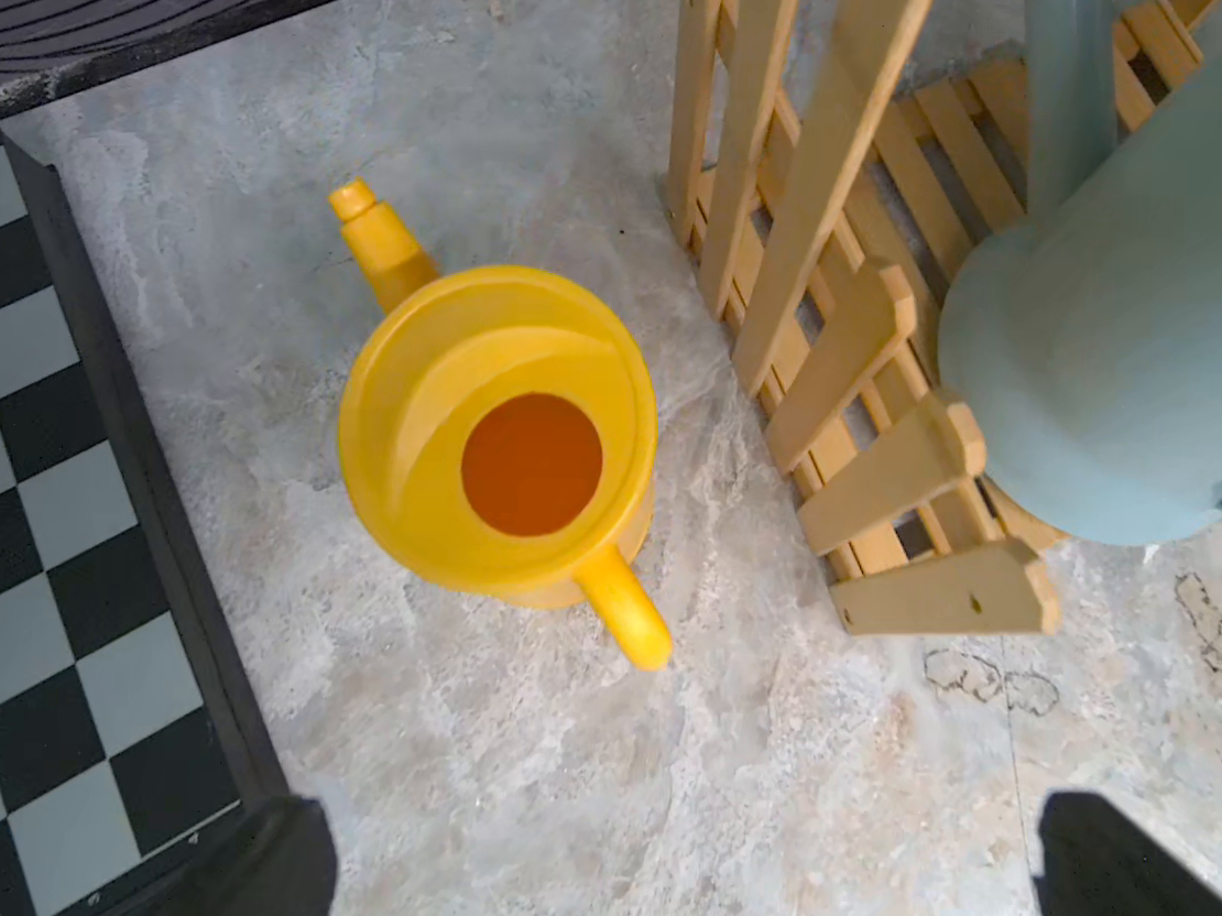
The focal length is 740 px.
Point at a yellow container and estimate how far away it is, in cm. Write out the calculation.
Location: (499, 401)
Opposite edges: (339, 435), (655, 414)
Apparent size = sqrt((655 - 339)^2 + (435 - 414)^2) = 317 px
Physical size: about 9.3 cm
Depth = focal length * physical size / apparent size = 740 * 9.3 / 317 = 21.7 cm
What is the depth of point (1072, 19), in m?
0.262
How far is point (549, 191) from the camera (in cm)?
37.1
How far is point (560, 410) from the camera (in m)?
0.226
